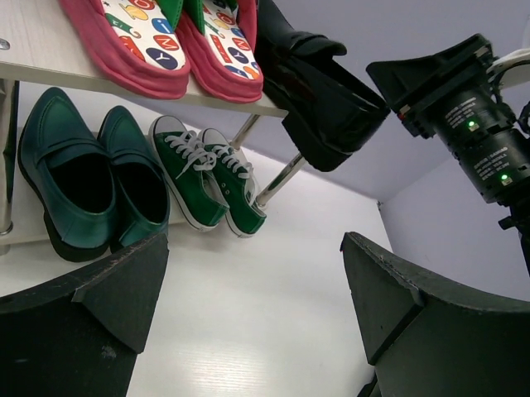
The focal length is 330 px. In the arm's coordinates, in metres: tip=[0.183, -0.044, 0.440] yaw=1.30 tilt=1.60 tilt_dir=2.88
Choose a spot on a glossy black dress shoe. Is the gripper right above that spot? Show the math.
Glossy black dress shoe: at (335, 113)
Going straight down, the gripper lands at: (90, 395)
Error right in the image ≈ 0.118 m
Error up in the image ≈ 0.229 m
Image right, in the arm's axes = (cos(yaw), sin(yaw)) = (cos(1.30), sin(1.30)) = (0.267, 0.964)
Image up, in the arm's axes = (-sin(yaw), cos(yaw)) = (-0.964, 0.267)
Move = error right · image right + error up · image up = 0.118 · (0.267, 0.964) + 0.229 · (-0.964, 0.267) = (-0.189, 0.175) m
New position = tip + move = (0.183, -0.044) + (-0.189, 0.175) = (-0.006, 0.131) m
Distance to move = √((-0.189)² + 0.175²) = 0.258 m
Lined up (within 0.02 m)? 0.258 ≥ 0.02, so no
